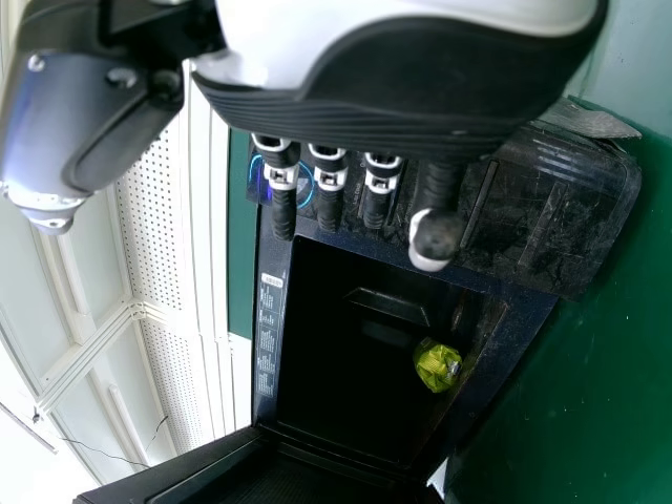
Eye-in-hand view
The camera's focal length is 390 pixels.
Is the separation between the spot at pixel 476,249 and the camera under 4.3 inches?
No.
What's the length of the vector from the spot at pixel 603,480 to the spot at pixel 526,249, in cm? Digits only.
14.8
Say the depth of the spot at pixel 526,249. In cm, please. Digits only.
22.6
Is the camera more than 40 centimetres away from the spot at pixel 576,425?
No.
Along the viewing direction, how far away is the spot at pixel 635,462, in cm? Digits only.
15.7
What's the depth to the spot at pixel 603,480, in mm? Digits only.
178
